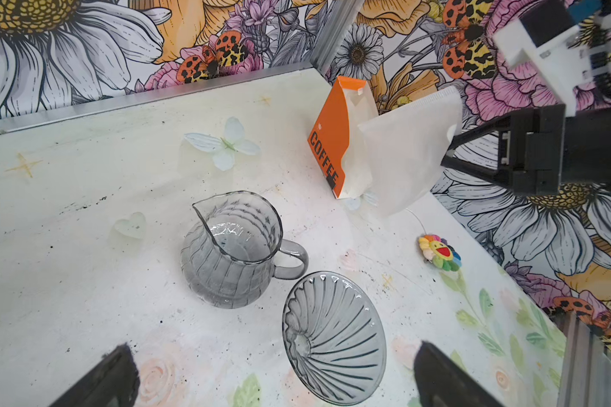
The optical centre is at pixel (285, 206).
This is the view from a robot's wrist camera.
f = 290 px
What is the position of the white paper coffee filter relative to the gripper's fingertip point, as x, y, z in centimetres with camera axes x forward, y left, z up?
[22.6, -14.8, 9.9]

